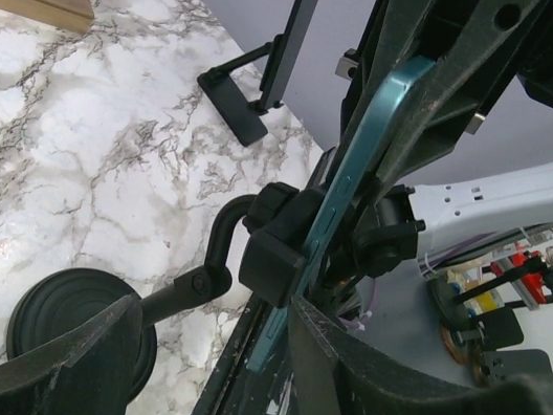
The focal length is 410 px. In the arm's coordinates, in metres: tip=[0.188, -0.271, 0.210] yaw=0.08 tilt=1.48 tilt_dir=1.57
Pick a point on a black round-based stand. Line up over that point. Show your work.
Black round-based stand: at (73, 295)
Where the gripper would land: (39, 403)
Error right in the picture ≈ 0.001 m
Error up in the picture ≈ 0.076 m
Picture right, in the arm's axes = (cos(yaw), sin(yaw)) = (cos(0.08), sin(0.08)) = (0.997, 0.080)
Picture up, in the arm's axes = (-sin(yaw), cos(yaw)) = (-0.080, 0.997)
Move = error right × picture right + error up × picture up = 0.001 × (0.997, 0.080) + 0.076 × (-0.080, 0.997) = (-0.005, 0.076) m
Target = tip + move = (0.188, -0.271) + (-0.005, 0.076) = (0.183, -0.195) m
Distance to move = √((-0.005)² + 0.076²) = 0.076 m
Lined up before the move (within 0.02 m)? 0.076 ≥ 0.02, so no
